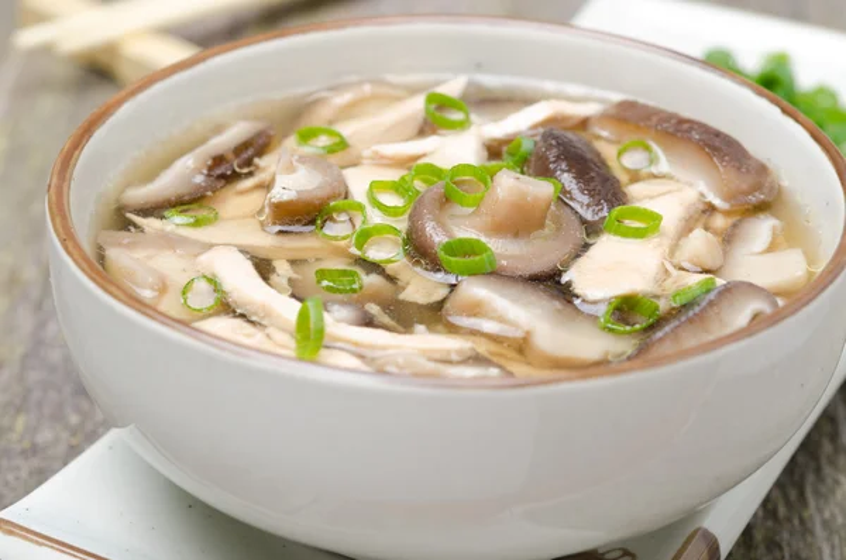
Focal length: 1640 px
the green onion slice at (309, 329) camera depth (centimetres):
26.0
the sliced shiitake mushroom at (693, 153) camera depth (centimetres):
31.9
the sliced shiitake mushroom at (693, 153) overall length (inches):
1.4
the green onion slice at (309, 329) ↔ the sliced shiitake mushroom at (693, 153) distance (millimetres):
98
